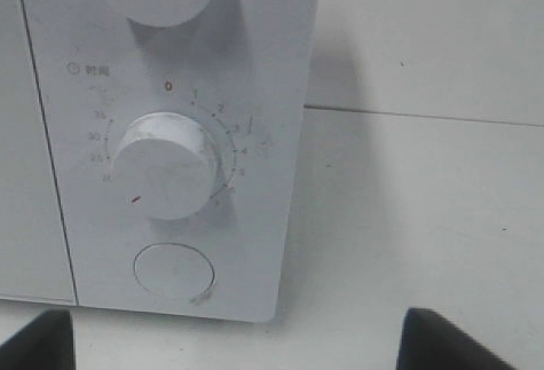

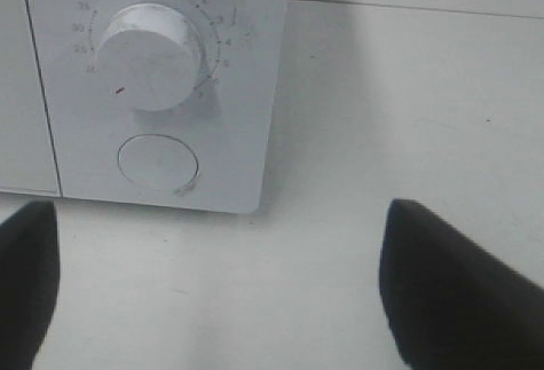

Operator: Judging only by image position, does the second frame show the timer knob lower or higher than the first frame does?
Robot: Higher
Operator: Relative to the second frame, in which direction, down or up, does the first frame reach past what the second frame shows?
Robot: Up
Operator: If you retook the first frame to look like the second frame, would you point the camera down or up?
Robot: Down
